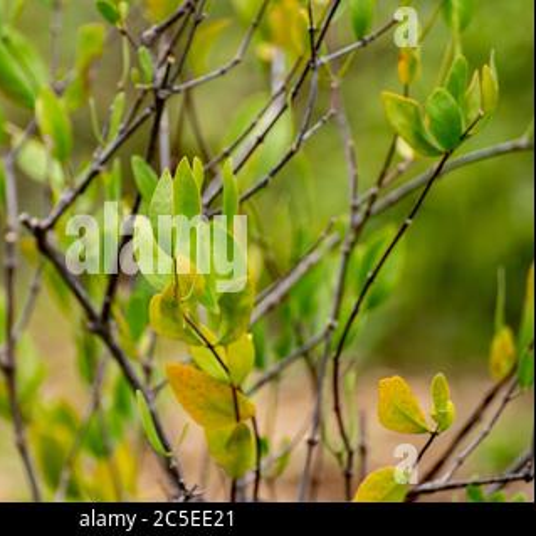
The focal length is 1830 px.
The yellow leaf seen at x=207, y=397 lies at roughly 57.3 cm from the camera.
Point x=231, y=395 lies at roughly 57.3 cm from the camera.
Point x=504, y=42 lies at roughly 99.3 cm from the camera.
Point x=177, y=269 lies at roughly 53.3 cm from the camera.
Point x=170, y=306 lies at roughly 54.6 cm from the camera.
